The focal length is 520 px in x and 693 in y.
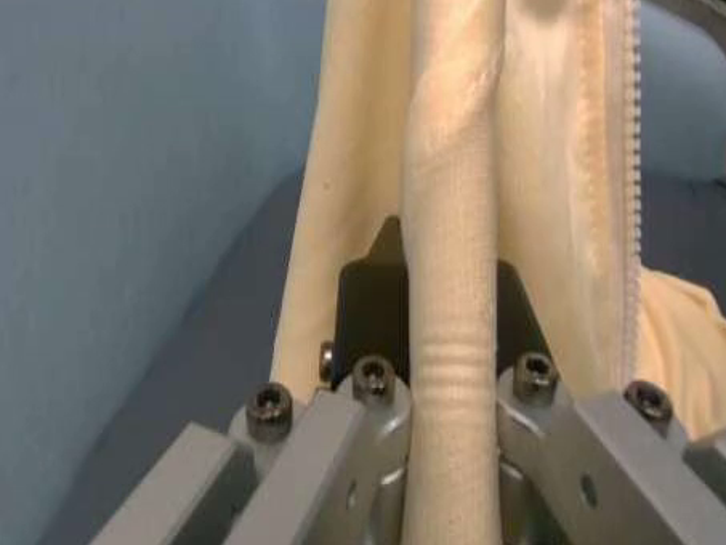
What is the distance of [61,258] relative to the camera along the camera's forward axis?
496 mm

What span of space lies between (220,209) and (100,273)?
0.184m

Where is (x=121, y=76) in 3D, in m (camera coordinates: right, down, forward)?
(-0.253, -0.154, 0.538)

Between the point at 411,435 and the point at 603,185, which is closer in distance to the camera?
the point at 411,435

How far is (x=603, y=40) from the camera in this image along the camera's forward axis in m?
0.148

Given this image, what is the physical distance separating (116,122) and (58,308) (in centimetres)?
15.2

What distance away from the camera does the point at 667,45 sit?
22.21 inches

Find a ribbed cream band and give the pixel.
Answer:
(452, 191)

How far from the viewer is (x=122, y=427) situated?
0.561m

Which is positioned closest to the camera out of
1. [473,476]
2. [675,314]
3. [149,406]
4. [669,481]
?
[669,481]

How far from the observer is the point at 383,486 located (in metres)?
0.094

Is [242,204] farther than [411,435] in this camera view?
Yes

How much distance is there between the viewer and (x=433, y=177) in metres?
0.105

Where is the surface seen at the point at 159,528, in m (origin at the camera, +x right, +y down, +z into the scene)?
(-0.026, 0.025, 0.068)

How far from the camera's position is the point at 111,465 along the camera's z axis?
535 mm

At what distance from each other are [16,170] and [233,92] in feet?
0.952

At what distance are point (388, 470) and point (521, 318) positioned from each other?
0.127 ft

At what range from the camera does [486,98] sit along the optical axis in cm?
10.7
